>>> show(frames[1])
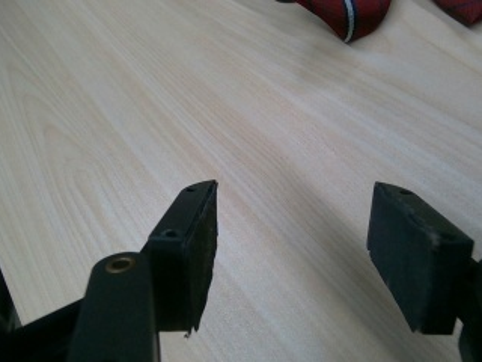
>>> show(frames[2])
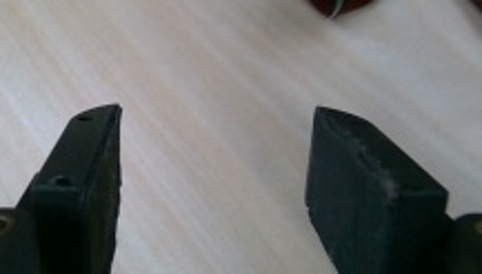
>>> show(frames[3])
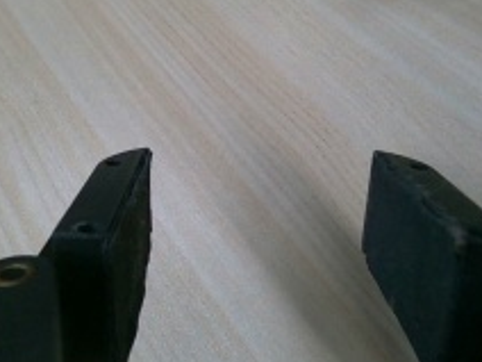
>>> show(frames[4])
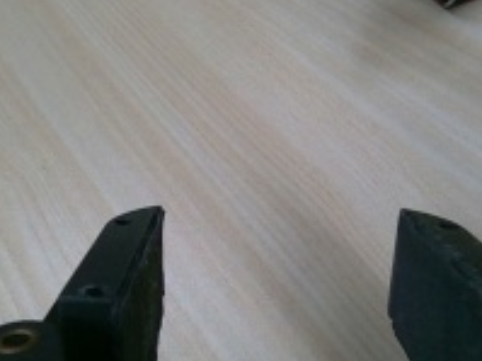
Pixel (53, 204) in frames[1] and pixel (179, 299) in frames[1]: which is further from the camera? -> Pixel (53, 204) in frames[1] is further away.
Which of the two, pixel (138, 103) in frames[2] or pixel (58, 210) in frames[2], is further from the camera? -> Pixel (138, 103) in frames[2] is further away.
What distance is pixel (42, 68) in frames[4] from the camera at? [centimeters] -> Looks like 21.5 cm.
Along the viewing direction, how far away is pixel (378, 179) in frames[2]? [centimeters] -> 7.7 cm from the camera.
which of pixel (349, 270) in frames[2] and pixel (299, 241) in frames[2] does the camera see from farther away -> Pixel (299, 241) in frames[2] is the farther one.
